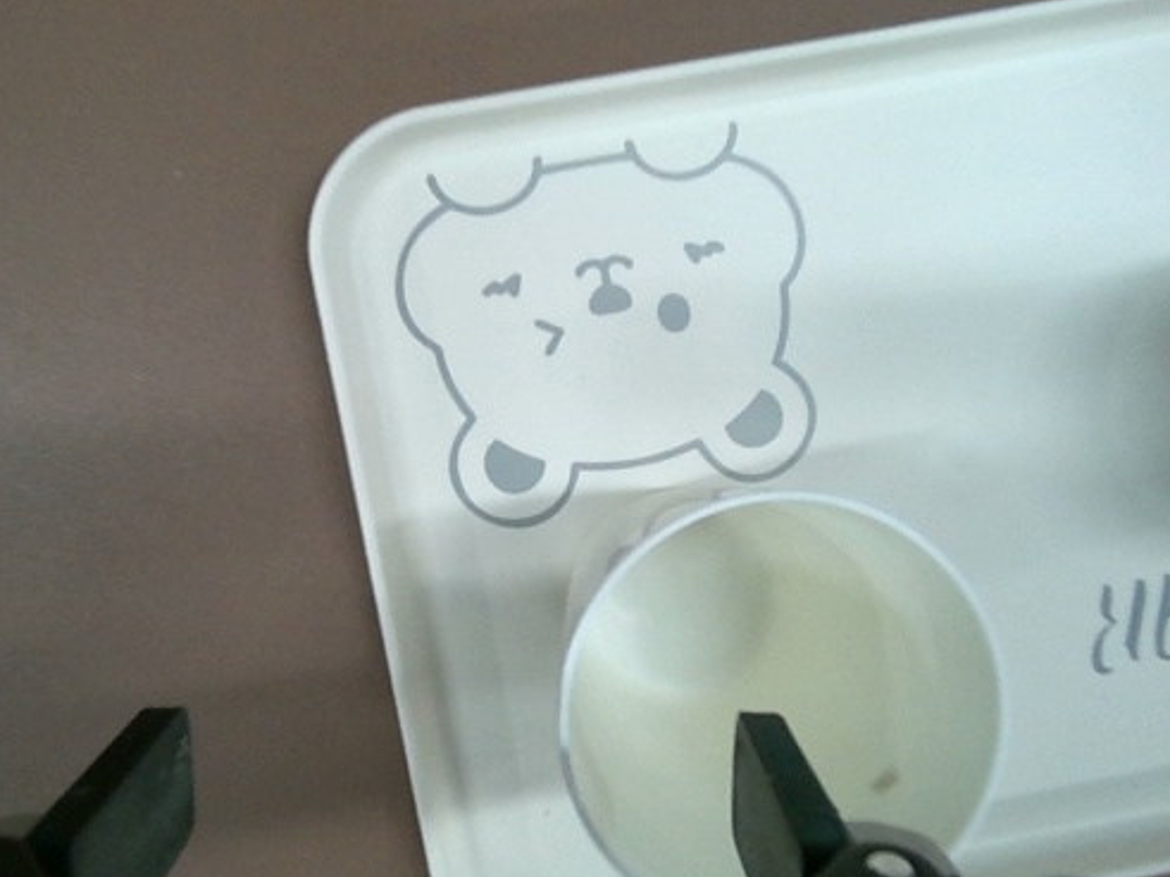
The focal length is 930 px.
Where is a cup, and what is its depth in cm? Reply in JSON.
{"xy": [720, 606], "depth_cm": 23.5}
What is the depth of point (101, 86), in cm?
22.8
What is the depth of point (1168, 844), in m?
0.240
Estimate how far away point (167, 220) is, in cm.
23.0
